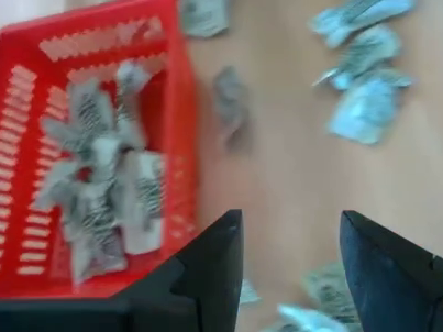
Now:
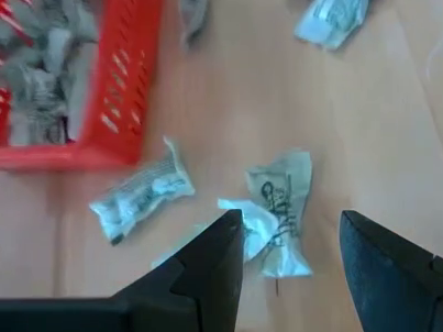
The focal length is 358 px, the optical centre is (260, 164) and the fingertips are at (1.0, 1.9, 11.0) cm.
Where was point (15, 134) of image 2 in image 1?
[76, 251]
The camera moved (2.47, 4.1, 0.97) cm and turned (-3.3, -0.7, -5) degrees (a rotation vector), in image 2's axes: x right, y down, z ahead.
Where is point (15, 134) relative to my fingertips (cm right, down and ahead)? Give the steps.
In image 1: (76, 251)
Lens distortion: small
Corrected for the turn = (76, 251) rotated by (3.3, 0.7, 5) degrees = (78, 213)
Parallax in y = 213 - 134 = 79 px
Pixels from centre = 213 - 164 = 49 px
Depth = (focal length * move down - pixels from centre * move ahead) / parallax = (358 * 4.1 - 49 * 0.97) / 79 = (1467.8 - 47.53) / 79 = 1420.27 / 79 = 18.0 cm
Right of the camera: about -12.5 cm
Down from the camera: about -1.5 cm
Offset = (right, down, depth) - fingertips = (-12.5, -1.5, 18.0) - (1.0, 1.9, 11.0) = (-13.5, -3.4, 7.0) cm
Between the fingers? no
